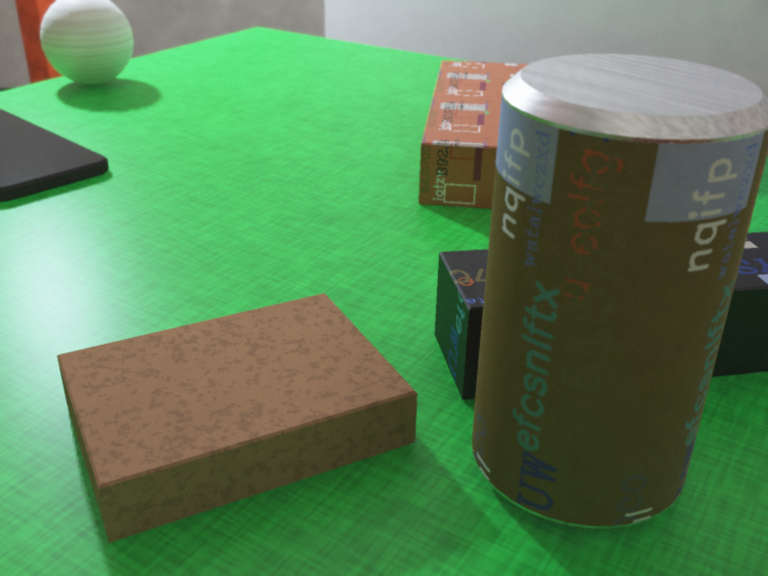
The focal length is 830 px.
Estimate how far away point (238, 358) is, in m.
0.27
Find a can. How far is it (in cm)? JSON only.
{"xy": [610, 278], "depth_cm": 19.6}
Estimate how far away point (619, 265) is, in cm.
19.4
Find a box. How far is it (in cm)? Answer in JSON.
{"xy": [229, 410], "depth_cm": 25.0}
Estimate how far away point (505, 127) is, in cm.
20.6
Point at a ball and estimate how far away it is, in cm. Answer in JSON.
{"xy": [86, 40], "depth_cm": 60.0}
